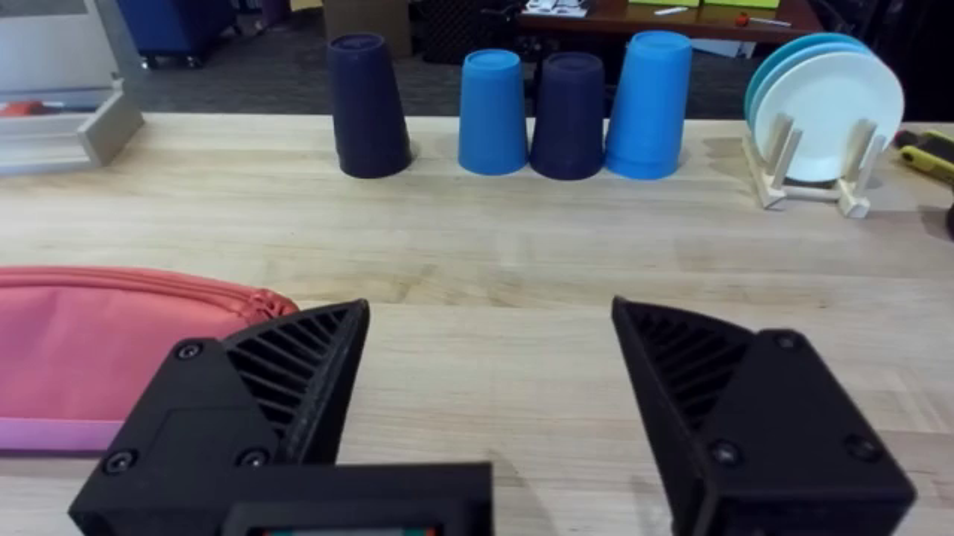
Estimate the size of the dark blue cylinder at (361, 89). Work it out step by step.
True size ≈ 13.1 cm
Opposite edges: (351, 34), (379, 176)
Apparent size = sqrt((379 - 351)^2 + (176 - 34)^2) = 145 px
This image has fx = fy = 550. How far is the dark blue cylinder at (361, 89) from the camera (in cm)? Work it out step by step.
Distance from the camera = focal length * true size / apparent size = 550 * 13.1 / 145 = 49.7 cm
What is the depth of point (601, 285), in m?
0.418
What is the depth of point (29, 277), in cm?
30.6
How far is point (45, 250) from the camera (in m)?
0.463
